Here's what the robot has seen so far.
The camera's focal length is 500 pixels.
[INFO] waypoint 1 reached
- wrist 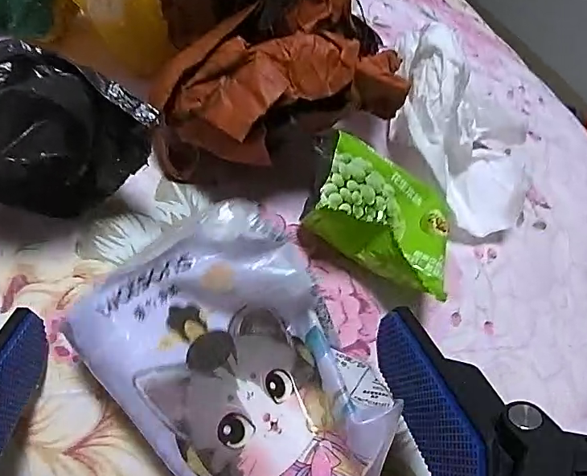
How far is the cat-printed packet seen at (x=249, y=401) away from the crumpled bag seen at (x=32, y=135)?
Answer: Around 8.0 centimetres.
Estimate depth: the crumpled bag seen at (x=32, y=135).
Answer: I'd say 10.6 centimetres.
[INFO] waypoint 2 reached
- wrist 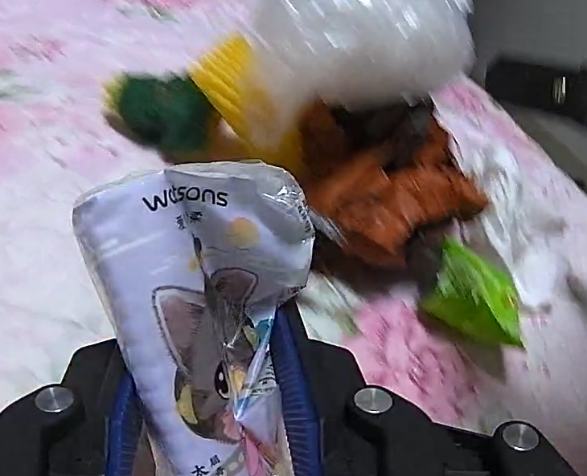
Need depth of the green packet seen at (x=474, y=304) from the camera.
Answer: About 19.9 centimetres from the camera.
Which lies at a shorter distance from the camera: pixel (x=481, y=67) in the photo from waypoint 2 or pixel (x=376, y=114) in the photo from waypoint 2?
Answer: Pixel (x=376, y=114) in the photo from waypoint 2, I think.
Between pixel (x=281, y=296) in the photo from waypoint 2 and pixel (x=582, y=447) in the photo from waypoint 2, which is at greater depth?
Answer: Pixel (x=582, y=447) in the photo from waypoint 2 is the more distant one.
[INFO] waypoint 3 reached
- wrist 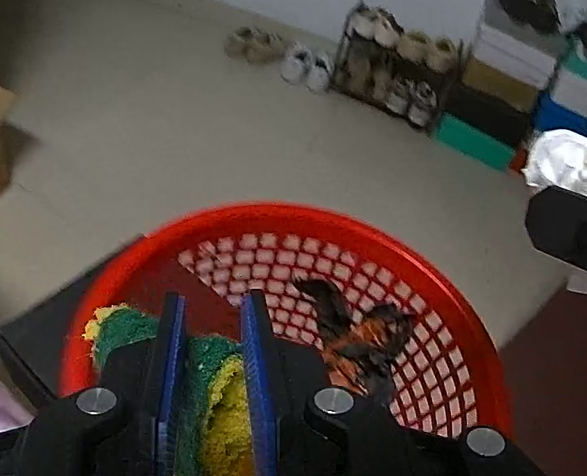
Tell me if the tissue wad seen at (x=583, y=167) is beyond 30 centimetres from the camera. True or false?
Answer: false
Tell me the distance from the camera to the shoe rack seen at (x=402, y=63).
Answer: That's 154.1 centimetres.
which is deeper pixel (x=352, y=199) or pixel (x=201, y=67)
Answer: Pixel (x=201, y=67), by depth.
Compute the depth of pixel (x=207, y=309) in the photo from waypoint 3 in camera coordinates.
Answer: 28.9 centimetres from the camera.
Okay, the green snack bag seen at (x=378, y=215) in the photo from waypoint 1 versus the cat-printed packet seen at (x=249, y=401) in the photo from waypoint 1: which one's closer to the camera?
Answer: It looks like the cat-printed packet is nearer.
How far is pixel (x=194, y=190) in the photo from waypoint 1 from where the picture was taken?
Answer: It's about 16.1 centimetres away.
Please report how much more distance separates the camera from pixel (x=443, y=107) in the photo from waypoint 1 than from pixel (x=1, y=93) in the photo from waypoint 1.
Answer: Looks like 7.7 centimetres.
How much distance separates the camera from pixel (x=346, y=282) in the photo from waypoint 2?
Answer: That's 22.1 centimetres.
